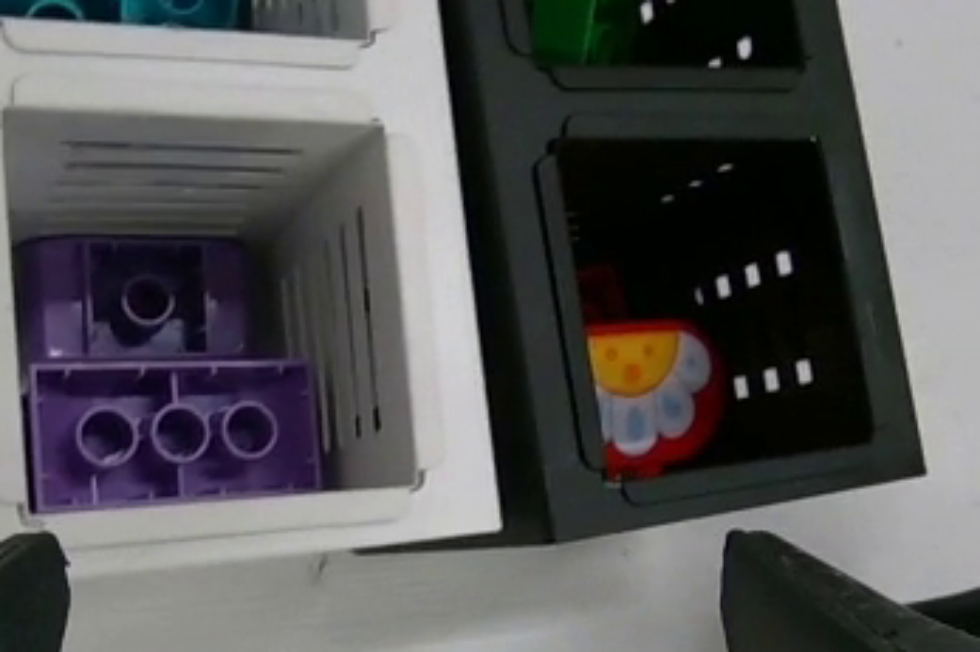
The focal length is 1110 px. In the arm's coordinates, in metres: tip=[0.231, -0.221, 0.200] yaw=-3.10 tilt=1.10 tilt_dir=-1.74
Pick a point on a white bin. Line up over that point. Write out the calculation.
White bin: at (337, 74)
Where the gripper would land: (168, 596)
Offset right in the picture ≈ 0.010 m
Offset up in the picture ≈ 0.100 m
Picture right, in the arm's axes = (cos(yaw), sin(yaw)) = (cos(-3.10), sin(-3.10)) = (-0.999, -0.042)
Picture up, in the arm's axes = (-sin(yaw), cos(yaw)) = (0.042, -0.999)
Move = offset right × picture right + offset up × picture up = 0.010 × (-0.999, -0.042) + 0.100 × (0.042, -0.999) = (-0.006, -0.100) m
Goal = tip + move = (0.231, -0.221) + (-0.006, -0.100) = (0.225, -0.321) m
Distance to move = √((-0.006)² + (-0.100)²) = 0.100 m
Lined up to begin with (within 0.02 m)? 0.100 ≥ 0.02, so no
